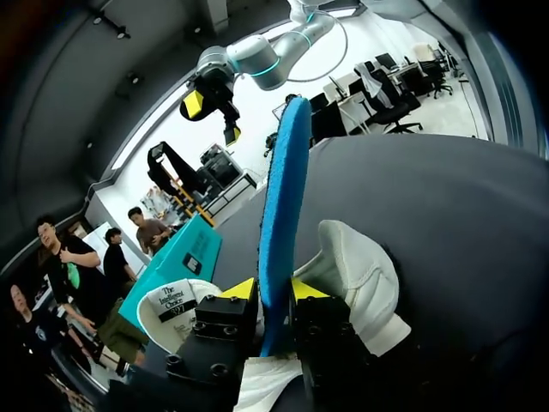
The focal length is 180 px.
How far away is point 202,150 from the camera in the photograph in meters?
2.736

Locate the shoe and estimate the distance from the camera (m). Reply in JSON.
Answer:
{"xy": [361, 275], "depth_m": 0.087}

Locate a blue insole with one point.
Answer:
[280, 215]

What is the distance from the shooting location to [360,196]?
0.314 m

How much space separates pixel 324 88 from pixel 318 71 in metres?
0.404

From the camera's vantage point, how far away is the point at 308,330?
65mm

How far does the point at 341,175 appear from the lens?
0.433 m

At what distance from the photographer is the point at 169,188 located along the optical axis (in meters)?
2.145

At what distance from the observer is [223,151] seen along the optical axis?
8.120ft

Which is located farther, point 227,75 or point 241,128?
point 241,128

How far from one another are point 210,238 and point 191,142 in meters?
2.688

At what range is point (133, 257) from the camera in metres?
2.424

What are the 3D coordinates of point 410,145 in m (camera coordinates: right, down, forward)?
(0.314, -0.148, 0.308)

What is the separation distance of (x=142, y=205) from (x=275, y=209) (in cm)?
380.4

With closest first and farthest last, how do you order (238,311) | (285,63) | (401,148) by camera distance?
(238,311), (401,148), (285,63)

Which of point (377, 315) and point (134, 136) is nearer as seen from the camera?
point (377, 315)

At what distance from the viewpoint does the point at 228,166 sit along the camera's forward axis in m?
2.543

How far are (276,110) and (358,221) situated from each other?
9.743 feet

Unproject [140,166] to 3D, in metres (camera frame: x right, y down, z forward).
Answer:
(-2.529, -0.823, 2.695)
